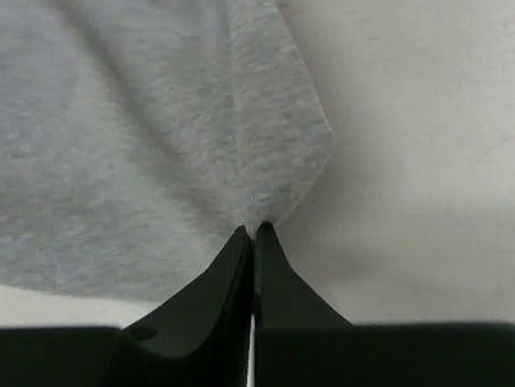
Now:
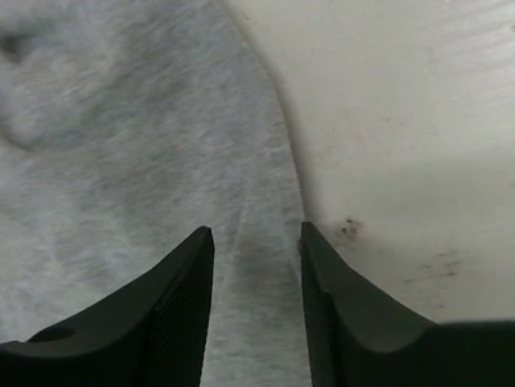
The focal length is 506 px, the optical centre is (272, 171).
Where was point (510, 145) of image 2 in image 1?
out of view
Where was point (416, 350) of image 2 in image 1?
on the gripper
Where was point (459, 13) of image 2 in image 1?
out of view
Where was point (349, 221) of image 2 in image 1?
out of view
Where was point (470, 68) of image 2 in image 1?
out of view
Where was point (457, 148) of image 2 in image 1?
out of view
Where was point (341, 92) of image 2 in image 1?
out of view
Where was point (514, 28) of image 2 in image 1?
out of view
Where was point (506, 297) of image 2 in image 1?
out of view
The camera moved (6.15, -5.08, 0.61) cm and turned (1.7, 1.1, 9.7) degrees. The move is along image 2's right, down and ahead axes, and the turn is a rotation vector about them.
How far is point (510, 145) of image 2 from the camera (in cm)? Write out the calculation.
Match in image 1: out of view, so can't triangulate
Estimated depth ≈ 13.5 cm
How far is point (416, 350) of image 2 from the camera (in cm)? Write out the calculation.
Match in image 1: it moves with the camera, so can't triangulate
Estimated depth ≈ 3.3 cm
